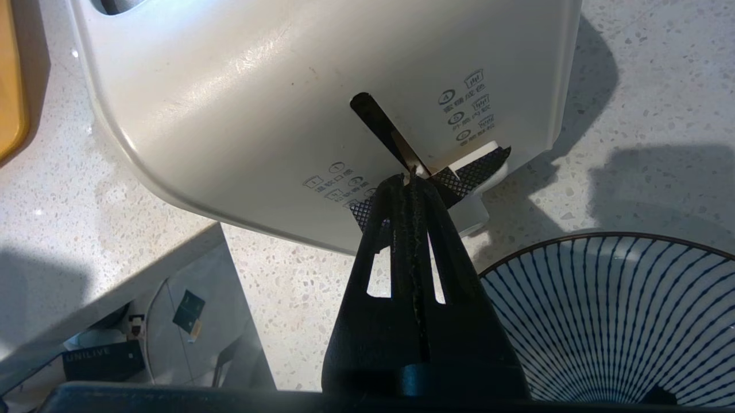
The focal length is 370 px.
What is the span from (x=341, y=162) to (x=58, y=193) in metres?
0.383

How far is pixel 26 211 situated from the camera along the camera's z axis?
1.187ft

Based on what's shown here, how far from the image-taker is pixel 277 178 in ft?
0.320

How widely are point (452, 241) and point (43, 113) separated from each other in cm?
46.9

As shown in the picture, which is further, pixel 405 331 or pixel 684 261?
pixel 684 261

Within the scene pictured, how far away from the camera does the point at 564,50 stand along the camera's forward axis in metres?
0.099

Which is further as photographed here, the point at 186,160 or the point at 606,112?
the point at 606,112

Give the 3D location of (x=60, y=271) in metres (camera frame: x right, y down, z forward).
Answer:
(-0.283, 0.059, 0.333)

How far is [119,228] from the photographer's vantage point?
31.5 cm

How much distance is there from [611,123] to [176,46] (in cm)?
20.4

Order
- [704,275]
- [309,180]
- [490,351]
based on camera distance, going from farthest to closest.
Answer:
[704,275]
[309,180]
[490,351]

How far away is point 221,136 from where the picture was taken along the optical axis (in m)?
0.087

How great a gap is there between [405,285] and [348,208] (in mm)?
45

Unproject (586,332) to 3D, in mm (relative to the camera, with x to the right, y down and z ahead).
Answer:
(108, 63, 183)

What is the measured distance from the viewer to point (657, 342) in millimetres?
171

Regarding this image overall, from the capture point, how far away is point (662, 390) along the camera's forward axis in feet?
0.558

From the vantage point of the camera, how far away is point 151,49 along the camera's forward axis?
0.282 feet

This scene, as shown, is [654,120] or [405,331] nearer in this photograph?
[405,331]

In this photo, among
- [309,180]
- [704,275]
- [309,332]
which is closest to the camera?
[309,180]

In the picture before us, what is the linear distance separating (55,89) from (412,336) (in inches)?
18.59

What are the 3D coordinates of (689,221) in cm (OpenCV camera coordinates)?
(15.3, 0.7, 17.5)

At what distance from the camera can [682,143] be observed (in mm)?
181

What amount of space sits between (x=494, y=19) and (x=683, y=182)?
16.1cm
